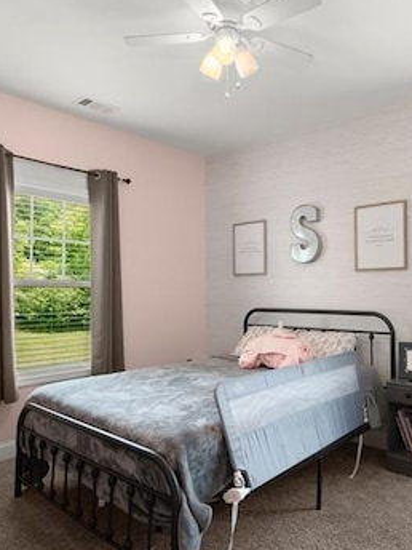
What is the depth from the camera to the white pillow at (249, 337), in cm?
396.3
